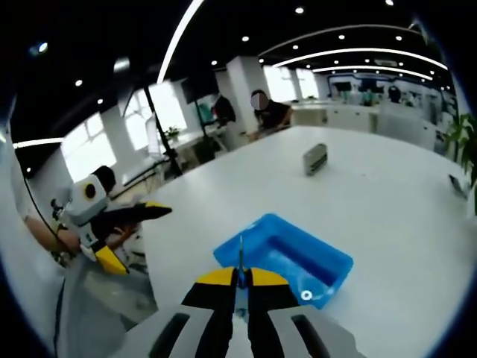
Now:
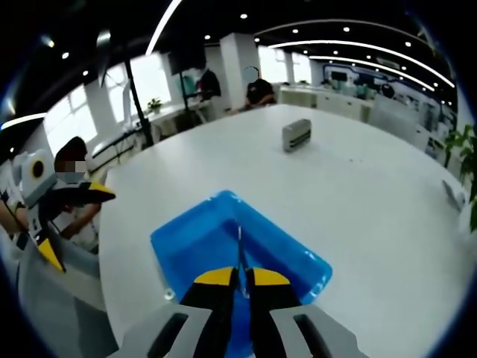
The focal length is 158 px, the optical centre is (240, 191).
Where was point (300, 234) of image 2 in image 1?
[328, 242]
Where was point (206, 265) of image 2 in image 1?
hidden
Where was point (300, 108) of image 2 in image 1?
[313, 128]
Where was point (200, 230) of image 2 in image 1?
[250, 246]
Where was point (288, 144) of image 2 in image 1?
[309, 168]
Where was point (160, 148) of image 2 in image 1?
[191, 178]
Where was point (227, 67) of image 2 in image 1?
[237, 91]
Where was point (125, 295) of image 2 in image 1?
hidden
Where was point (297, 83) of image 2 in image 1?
[305, 100]
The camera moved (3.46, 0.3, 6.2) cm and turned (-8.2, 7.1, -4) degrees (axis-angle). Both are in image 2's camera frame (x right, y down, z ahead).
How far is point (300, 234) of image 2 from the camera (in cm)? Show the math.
Same point in image 1: (328, 242)
Lens distortion: too large to triangulate
Depth by eye: about 20.3 cm
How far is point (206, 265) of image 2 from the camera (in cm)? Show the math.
Same point in image 1: hidden, so can't triangulate
Depth by eye: about 18.2 cm
